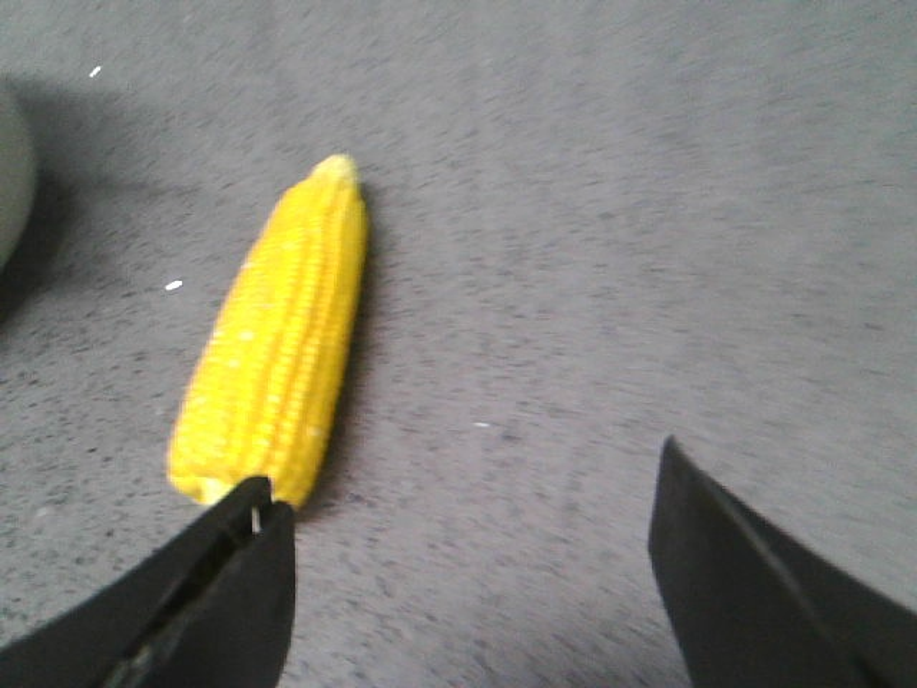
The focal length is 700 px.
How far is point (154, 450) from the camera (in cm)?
28.4
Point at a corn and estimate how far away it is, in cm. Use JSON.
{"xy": [255, 416], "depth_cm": 24.0}
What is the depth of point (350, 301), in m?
0.29
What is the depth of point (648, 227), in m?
0.35
